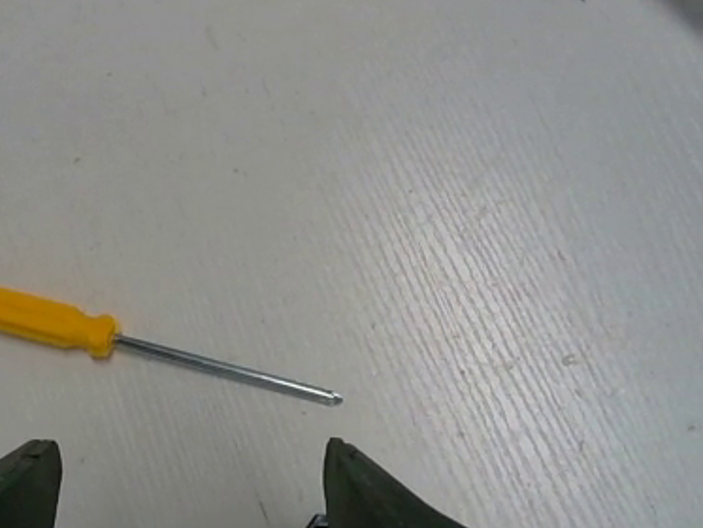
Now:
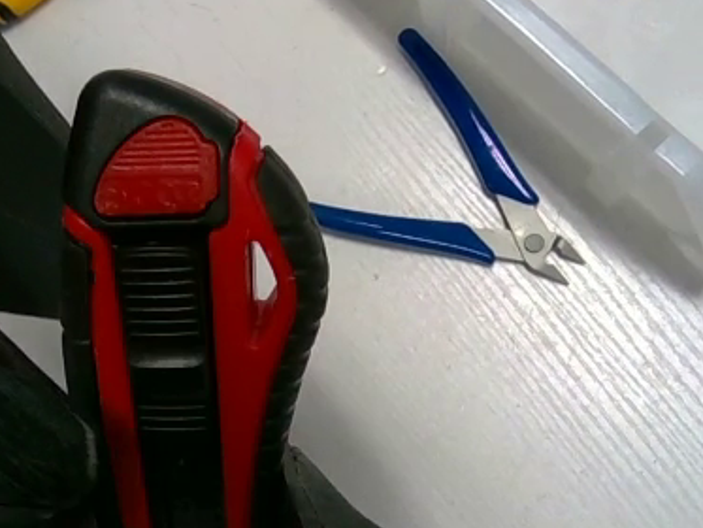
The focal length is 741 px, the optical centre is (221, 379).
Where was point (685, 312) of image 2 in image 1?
[688, 44]
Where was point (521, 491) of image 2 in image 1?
[482, 186]
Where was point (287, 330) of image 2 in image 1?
moved
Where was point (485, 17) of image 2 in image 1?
out of view
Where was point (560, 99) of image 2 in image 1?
out of view
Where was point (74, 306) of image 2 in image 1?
moved
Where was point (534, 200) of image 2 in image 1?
out of view
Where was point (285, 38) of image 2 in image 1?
out of view
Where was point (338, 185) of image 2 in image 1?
out of view
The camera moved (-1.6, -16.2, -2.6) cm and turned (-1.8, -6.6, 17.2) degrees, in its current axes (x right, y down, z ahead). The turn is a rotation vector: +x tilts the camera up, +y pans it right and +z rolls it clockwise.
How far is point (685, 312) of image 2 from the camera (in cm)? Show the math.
Match in image 1: (688, 44)
Lens distortion: too large to triangulate
Depth ≈ 28.2 cm
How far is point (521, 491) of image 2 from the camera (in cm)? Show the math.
Match in image 1: (482, 186)
Lens distortion: small
Without the rotation = (482, 186) rotated by (1.8, 6.6, -17.2) degrees = (507, 66)
Disparity in y = 66 - 491 = -425 px
Pixels from centre = 66 - 379 = -313 px
Depth = (focal length * move down - pixels from centre * move ahead) / disparity = (741 * (-16.2) - (-313) * (-2.6)) / (-425) = (-12004.2 - 813.8) / (-425) = -12818 / (-425) = 30.2 cm
